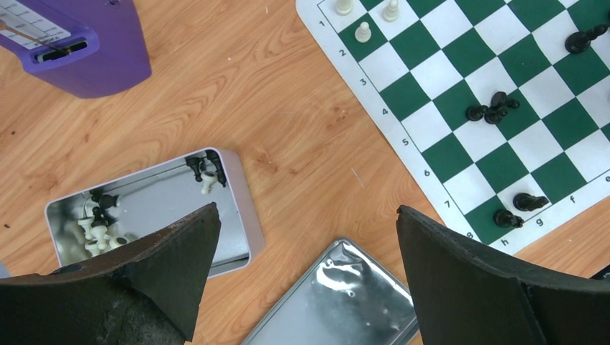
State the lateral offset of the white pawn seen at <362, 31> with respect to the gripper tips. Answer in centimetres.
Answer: Right: 5.1 cm
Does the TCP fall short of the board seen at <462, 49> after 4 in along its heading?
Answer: Yes
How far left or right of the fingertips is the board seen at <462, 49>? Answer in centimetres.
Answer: Right: 15.0 cm
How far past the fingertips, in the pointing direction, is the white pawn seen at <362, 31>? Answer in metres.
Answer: 0.218 m
